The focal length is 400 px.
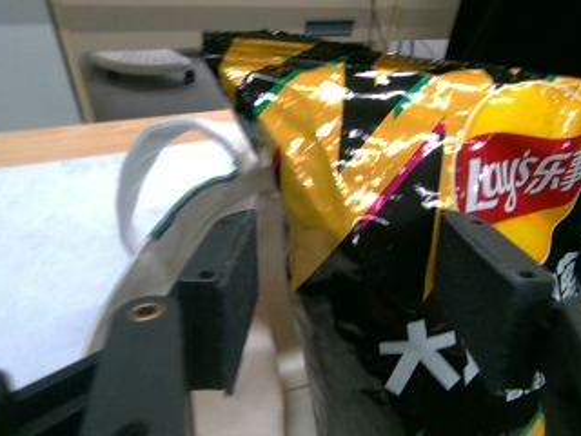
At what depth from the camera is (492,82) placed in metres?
0.11

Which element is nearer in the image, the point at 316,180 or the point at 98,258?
the point at 316,180

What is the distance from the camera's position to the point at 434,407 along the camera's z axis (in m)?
0.10

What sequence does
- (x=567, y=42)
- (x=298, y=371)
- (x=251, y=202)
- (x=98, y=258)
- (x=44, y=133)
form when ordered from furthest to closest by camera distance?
(x=567, y=42)
(x=44, y=133)
(x=98, y=258)
(x=298, y=371)
(x=251, y=202)

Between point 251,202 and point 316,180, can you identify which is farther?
point 251,202

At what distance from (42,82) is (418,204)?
1.42 meters

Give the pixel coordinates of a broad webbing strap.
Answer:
[160, 171]

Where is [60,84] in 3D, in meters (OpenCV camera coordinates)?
(-0.709, -0.413, 1.242)

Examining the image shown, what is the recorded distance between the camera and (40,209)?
30.8 cm

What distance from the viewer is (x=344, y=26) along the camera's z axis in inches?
58.81

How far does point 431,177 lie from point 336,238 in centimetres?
2.9

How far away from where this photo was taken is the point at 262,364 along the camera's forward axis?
0.680ft

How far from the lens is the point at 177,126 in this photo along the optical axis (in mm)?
164

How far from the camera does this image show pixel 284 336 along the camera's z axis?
229 millimetres

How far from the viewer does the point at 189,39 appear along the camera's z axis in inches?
52.86

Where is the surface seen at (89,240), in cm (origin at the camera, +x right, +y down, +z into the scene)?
(-14.4, 1.6, 28.8)

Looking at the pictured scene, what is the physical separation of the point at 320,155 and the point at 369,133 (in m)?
0.01
